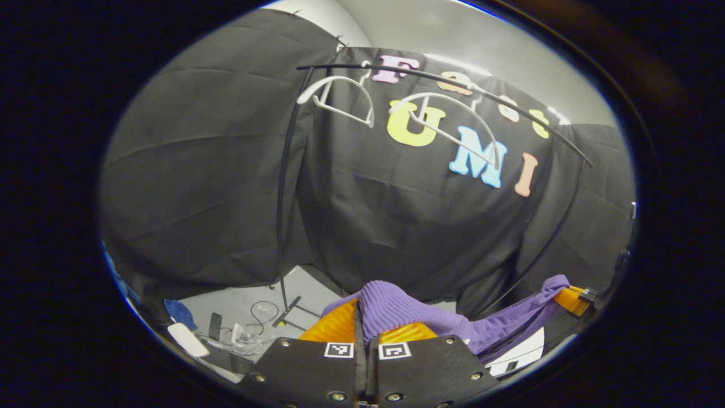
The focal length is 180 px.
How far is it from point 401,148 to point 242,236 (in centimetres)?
100.7

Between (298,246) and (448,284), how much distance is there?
1124 mm

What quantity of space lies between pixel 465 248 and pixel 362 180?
2.651ft

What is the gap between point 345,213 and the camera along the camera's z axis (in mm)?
1058

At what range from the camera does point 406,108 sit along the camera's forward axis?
920 millimetres

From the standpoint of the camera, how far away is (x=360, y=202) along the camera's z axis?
1029 millimetres

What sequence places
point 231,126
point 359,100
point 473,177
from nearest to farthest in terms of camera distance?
point 231,126 < point 473,177 < point 359,100

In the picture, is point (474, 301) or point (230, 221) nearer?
point (230, 221)

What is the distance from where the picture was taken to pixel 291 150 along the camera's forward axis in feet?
3.118

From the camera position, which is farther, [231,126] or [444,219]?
[444,219]

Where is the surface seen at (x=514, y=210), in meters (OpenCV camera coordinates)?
(0.949, 0.026, 0.834)

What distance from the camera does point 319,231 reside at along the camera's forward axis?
1136 millimetres

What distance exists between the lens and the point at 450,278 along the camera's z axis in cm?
108.7

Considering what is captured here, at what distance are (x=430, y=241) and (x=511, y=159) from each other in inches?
30.26

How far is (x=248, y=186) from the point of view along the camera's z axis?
75.9 cm

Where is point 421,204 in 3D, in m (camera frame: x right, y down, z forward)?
(0.320, -0.016, 0.955)

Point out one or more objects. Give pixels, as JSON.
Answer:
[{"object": "purple ribbed garment", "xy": [408, 311]}]

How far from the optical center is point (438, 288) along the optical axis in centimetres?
112.0
